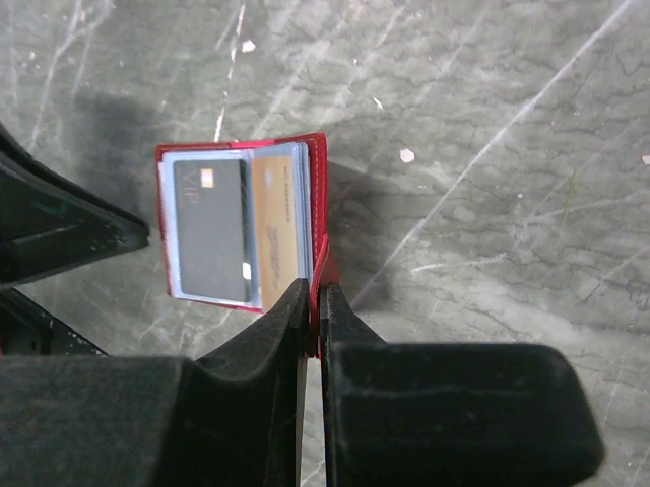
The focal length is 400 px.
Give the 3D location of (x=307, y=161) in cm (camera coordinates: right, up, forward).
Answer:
(-1.0, 3.2, 16.3)

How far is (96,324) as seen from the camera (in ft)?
1.07

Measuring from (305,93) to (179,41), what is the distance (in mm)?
96

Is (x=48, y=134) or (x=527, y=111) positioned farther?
(x=48, y=134)

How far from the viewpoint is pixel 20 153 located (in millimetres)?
244

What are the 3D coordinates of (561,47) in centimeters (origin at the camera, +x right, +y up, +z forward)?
(9.4, 8.0, 16.3)

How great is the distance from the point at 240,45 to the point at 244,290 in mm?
140

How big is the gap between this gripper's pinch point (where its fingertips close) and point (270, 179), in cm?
5.8

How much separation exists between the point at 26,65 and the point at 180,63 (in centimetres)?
16.2

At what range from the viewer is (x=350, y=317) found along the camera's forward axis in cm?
10.5

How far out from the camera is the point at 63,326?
1.135 feet

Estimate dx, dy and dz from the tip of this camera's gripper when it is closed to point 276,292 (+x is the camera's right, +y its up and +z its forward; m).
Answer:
(-0.023, -0.008, 0.039)

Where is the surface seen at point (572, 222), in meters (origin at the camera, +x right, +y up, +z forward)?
(0.103, 0.008, 0.171)

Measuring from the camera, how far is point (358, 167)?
209 mm

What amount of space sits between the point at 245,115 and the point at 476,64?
128 mm

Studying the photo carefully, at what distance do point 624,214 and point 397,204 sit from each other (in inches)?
3.79

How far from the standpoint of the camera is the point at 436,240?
19.7cm

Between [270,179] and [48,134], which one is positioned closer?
[270,179]

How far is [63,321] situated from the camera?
1.138 feet

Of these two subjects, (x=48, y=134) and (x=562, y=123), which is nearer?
(x=562, y=123)

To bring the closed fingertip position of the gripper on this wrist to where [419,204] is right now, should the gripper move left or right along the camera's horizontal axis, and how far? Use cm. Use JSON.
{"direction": "right", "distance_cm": 4.6}

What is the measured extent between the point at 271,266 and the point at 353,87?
9.9cm

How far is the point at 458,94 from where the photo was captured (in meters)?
0.18

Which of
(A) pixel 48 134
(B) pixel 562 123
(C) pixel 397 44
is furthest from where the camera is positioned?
(A) pixel 48 134

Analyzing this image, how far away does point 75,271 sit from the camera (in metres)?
0.33

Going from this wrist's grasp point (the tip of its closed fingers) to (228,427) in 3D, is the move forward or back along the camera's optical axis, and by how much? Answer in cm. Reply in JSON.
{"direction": "back", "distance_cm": 10.8}

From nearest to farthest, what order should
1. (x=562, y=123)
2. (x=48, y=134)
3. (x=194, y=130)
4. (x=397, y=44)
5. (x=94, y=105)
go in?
(x=562, y=123) → (x=397, y=44) → (x=194, y=130) → (x=94, y=105) → (x=48, y=134)
